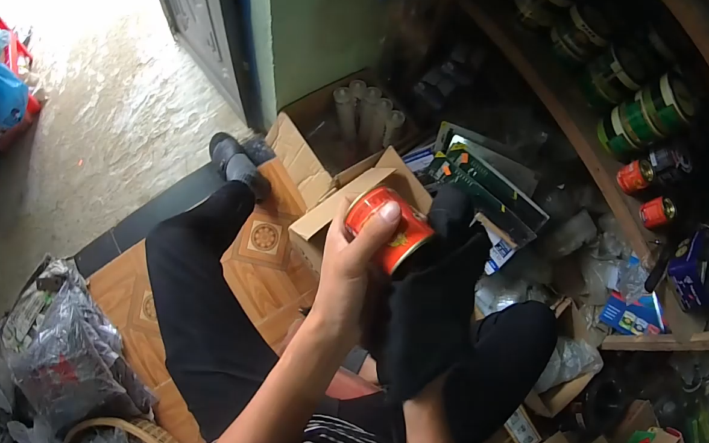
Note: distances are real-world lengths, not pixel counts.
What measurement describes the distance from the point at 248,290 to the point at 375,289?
2.476 feet

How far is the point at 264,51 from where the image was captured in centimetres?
69.5

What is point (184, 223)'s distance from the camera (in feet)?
1.952

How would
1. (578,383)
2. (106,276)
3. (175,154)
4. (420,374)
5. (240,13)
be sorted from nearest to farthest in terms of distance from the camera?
(420,374) < (240,13) < (578,383) < (106,276) < (175,154)

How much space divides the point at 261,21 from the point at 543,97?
0.571 metres

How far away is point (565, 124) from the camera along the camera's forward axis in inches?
25.16

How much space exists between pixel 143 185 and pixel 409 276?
1076 millimetres

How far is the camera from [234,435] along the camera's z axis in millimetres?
308

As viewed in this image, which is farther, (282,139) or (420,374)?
(282,139)

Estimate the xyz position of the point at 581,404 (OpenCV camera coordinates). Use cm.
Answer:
(68.9, 55.3, 87.3)

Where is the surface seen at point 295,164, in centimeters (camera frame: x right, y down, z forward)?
(-15.2, -14.6, 93.8)

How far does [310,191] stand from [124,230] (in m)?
0.609

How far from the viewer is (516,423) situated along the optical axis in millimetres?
854

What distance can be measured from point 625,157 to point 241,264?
99.7 cm

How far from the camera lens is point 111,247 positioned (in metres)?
0.959

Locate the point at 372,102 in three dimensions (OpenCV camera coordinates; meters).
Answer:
(0.046, -0.319, 0.955)

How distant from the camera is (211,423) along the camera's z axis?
0.445 metres

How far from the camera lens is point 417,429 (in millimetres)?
332

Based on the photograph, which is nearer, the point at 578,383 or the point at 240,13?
the point at 240,13

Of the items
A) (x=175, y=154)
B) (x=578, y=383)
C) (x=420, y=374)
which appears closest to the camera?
(x=420, y=374)

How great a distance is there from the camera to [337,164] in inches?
45.68

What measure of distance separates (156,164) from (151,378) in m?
0.678
